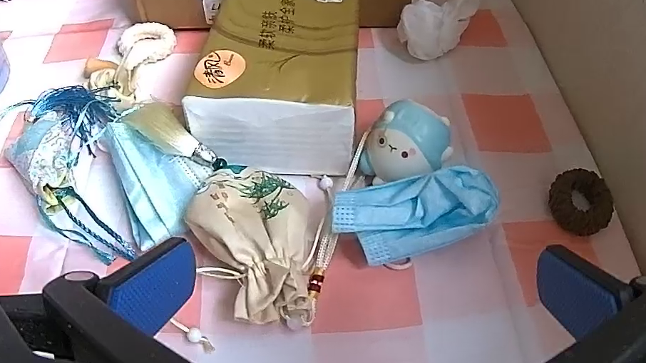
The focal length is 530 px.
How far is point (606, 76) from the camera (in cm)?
34.0
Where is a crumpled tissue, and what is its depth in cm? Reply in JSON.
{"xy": [436, 20], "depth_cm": 37.9}
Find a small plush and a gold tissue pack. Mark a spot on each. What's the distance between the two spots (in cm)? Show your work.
Small plush: at (412, 136), depth: about 29.5 cm
Gold tissue pack: at (279, 62), depth: about 30.1 cm
Gap in the image plane: about 8.6 cm
Depth gap = 30.1 - 29.5 = 0.6 cm
Total distance = sqrt(gap in the image plane^2 + depth gap^2) = sqrt(8.6^2 + 0.6^2) = 8.6 cm
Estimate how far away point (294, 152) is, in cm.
30.6
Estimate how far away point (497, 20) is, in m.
0.456
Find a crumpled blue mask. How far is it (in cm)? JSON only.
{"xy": [423, 207], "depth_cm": 26.7}
